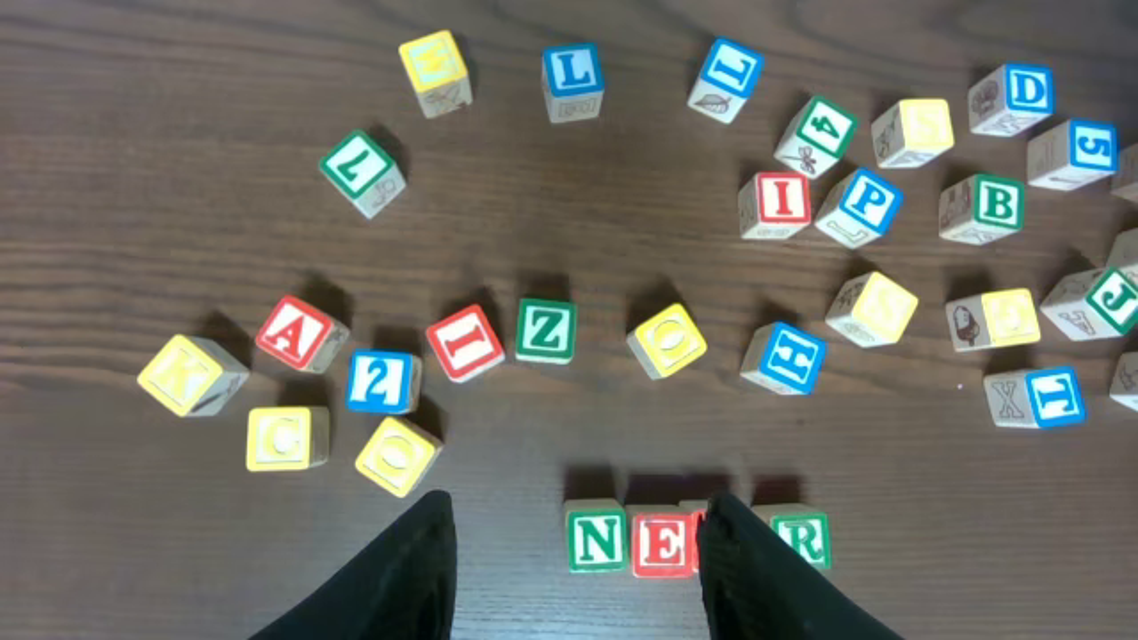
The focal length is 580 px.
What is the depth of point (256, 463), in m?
0.28
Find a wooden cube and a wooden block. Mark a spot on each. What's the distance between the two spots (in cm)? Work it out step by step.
Wooden cube: at (875, 304), depth ~ 31.4 cm
Wooden block: at (287, 445), depth ~ 28.0 cm
Gap across the image ~ 31.3 cm
Depth gap = 31.4 - 28.0 = 3.4 cm
Straight-line distance = sqrt(gap across the image**2 + depth gap**2) = sqrt(31.3**2 + 3.4**2) = 31.5 cm
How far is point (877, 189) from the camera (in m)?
0.32
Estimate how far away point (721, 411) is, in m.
0.33
